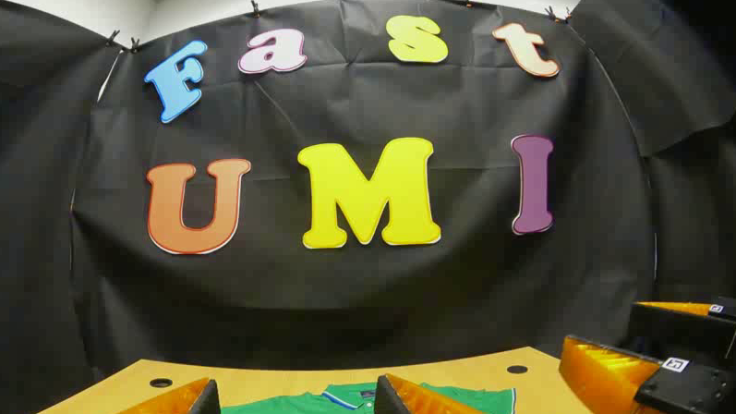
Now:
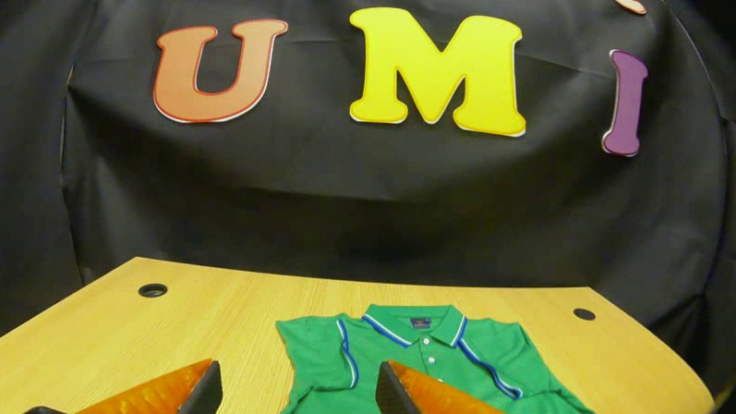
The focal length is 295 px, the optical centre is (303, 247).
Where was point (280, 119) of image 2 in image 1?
[249, 249]
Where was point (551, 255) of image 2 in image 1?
[484, 325]
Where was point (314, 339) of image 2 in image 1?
[284, 411]
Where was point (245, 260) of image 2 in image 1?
[231, 359]
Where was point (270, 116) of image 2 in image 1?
[241, 247]
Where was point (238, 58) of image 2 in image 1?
[214, 196]
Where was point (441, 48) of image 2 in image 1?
[369, 177]
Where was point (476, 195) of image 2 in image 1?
[404, 294]
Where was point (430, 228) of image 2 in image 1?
[371, 324]
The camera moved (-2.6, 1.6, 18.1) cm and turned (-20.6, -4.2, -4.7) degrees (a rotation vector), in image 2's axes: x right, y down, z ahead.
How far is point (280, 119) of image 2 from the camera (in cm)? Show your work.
Match in image 1: (249, 249)
Lens distortion: too large to triangulate
Estimated depth ≈ 46.1 cm
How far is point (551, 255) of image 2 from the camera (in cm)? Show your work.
Match in image 1: (484, 325)
Lens distortion: too large to triangulate
Estimated depth ≈ 46.9 cm
